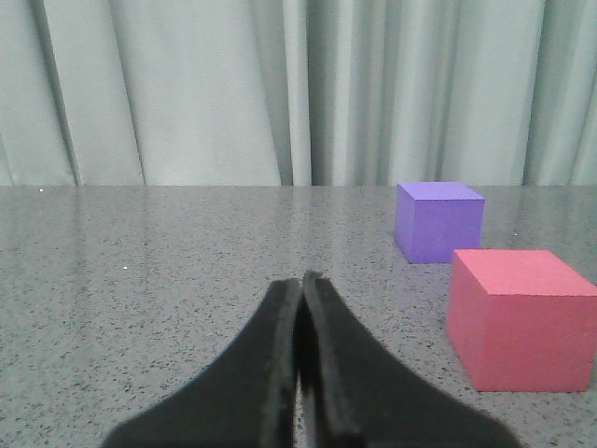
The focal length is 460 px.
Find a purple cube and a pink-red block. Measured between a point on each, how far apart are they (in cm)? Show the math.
Purple cube: pixel (438, 214), depth ~ 39.7 cm
Pink-red block: pixel (520, 322), depth ~ 23.9 cm
Gap in the image plane ~ 5.3 cm
Depth gap = 39.7 - 23.9 = 15.8 cm
Distance = sqrt(gap in the image plane**2 + depth gap**2) = sqrt(5.3**2 + 15.8**2) = 16.7 cm
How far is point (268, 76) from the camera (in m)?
0.650
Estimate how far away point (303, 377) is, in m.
0.102
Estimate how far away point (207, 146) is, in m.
0.657
